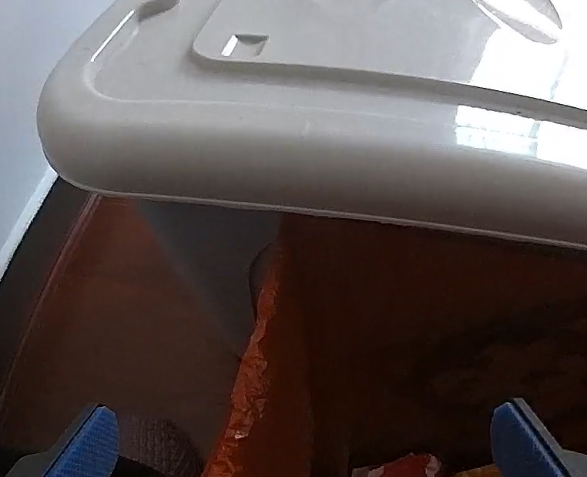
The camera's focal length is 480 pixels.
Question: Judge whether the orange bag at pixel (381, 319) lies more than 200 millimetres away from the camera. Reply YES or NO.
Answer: YES

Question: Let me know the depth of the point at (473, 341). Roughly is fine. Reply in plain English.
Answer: The distance between the lens and the point at (473, 341) is 253 millimetres.

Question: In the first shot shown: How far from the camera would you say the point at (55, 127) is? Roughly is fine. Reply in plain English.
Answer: The point at (55, 127) appears at a camera distance of 191 millimetres.

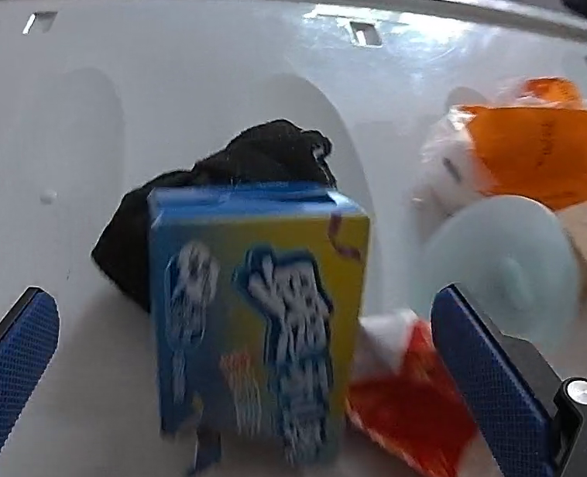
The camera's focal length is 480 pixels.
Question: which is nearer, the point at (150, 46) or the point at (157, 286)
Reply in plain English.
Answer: Between the point at (157, 286) and the point at (150, 46), the nearer to the camera turns out to be the point at (157, 286).

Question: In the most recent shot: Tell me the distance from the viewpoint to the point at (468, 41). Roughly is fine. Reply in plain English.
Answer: The point at (468, 41) lies at roughly 330 millimetres from the camera.

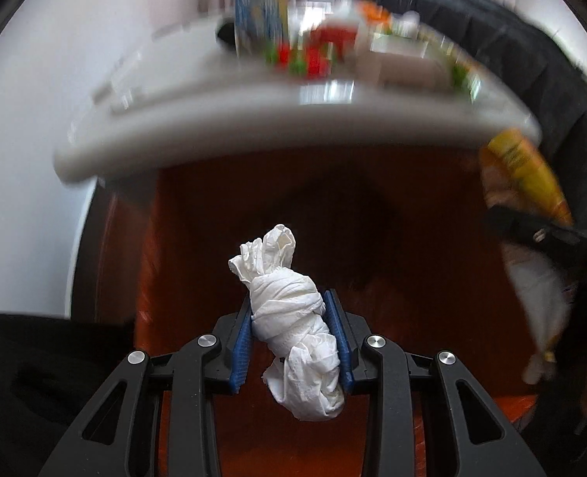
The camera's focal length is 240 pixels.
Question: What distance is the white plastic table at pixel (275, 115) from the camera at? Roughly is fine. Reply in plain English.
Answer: Looking through the camera, the white plastic table at pixel (275, 115) is about 147 millimetres away.

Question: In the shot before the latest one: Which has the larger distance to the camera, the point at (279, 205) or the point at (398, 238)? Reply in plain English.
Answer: When the point at (279, 205) and the point at (398, 238) are compared by camera distance, the farther is the point at (398, 238).

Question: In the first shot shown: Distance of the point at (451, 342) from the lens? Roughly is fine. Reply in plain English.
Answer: The depth of the point at (451, 342) is 257 millimetres.

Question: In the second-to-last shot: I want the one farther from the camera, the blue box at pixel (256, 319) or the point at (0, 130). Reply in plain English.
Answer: Between the blue box at pixel (256, 319) and the point at (0, 130), the object deeper in the scene is the point at (0, 130).

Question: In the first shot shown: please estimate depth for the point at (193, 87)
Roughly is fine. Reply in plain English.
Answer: The estimated depth of the point at (193, 87) from the camera is 208 millimetres.

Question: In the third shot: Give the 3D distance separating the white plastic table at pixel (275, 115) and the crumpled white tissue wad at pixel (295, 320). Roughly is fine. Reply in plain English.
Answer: As the crow flies, the white plastic table at pixel (275, 115) to the crumpled white tissue wad at pixel (295, 320) is 131 millimetres.

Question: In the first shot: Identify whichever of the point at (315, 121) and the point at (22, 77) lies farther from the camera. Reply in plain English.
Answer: Measured from the camera, the farther of the point at (315, 121) and the point at (22, 77) is the point at (22, 77).

